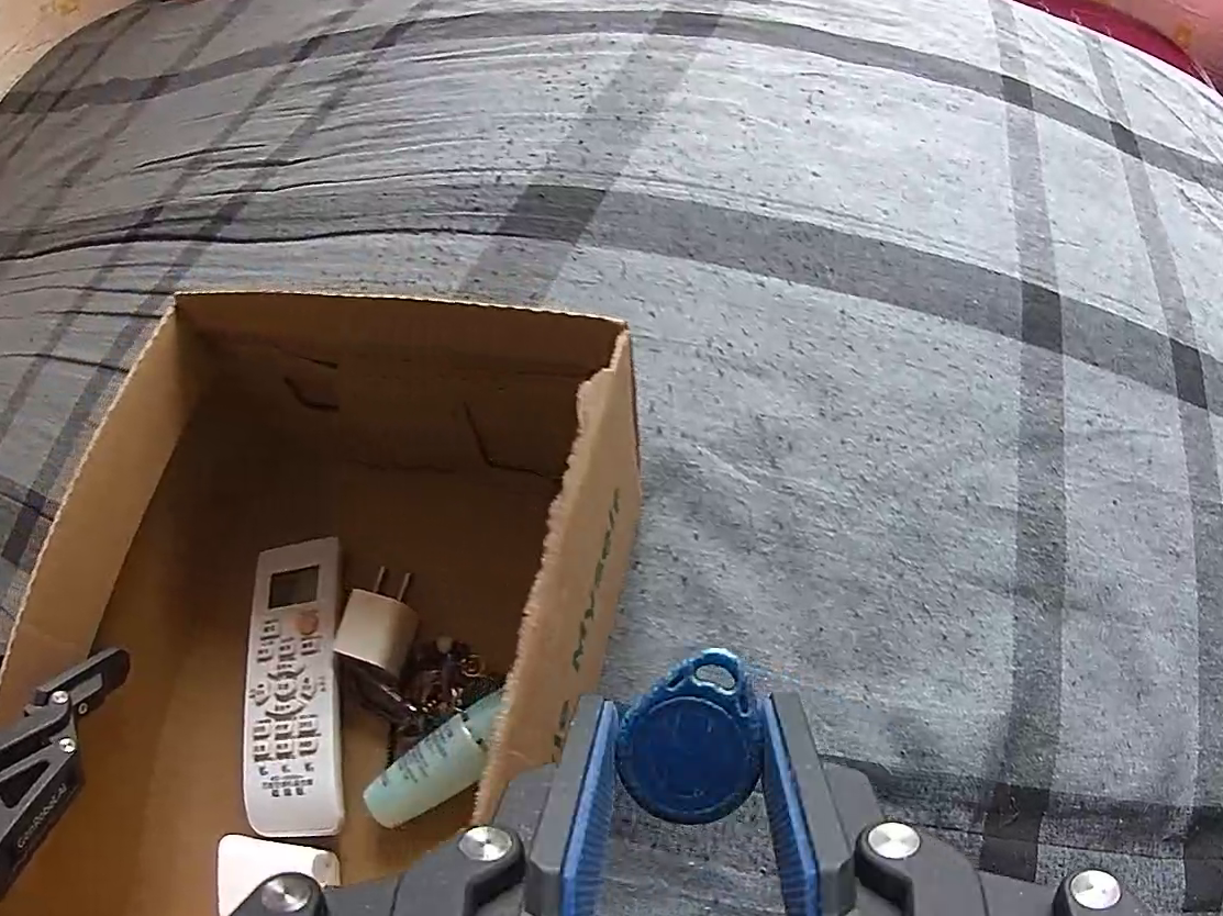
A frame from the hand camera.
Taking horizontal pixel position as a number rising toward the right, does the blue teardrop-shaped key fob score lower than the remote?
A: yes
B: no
B
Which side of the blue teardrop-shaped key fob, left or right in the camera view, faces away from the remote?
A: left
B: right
B
